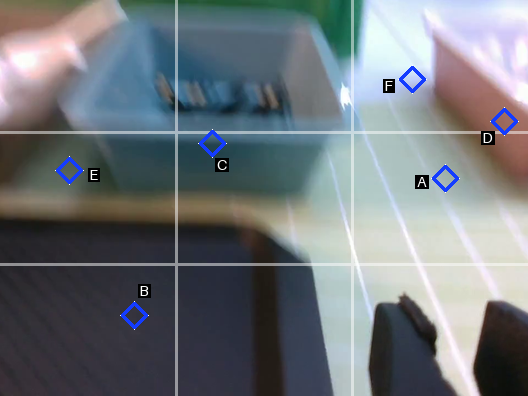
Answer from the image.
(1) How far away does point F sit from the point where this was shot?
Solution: 57.1 centimetres
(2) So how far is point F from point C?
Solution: 30.9 centimetres
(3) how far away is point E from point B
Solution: 18.5 centimetres
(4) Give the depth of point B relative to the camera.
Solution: 27.4 centimetres
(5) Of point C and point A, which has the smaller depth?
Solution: Point C
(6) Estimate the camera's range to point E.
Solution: 41.0 centimetres
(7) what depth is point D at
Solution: 43.2 centimetres
